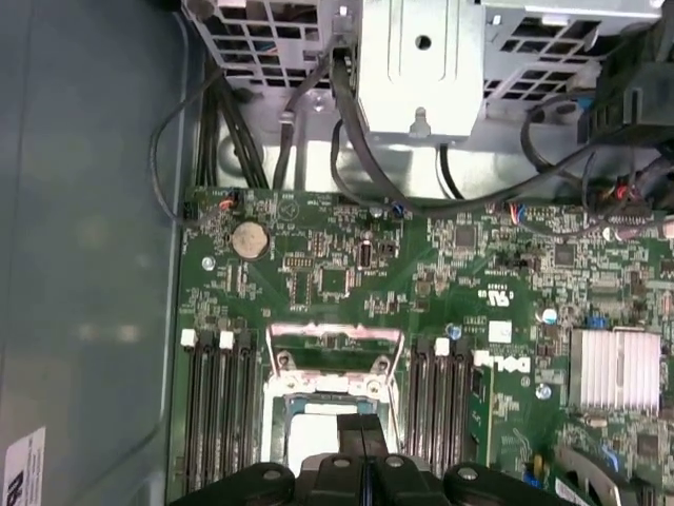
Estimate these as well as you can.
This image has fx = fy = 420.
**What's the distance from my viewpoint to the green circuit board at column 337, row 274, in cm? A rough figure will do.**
Estimated at 24 cm.

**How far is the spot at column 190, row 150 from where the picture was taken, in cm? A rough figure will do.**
25 cm from the camera.

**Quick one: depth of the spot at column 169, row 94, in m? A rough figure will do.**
I'd say 0.22 m.

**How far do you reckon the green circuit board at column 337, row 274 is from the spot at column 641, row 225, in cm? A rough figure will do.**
Straight line: 18 cm.

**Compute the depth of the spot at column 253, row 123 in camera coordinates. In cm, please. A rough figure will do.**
About 26 cm from the camera.

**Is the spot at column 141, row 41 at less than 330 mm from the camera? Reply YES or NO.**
YES.

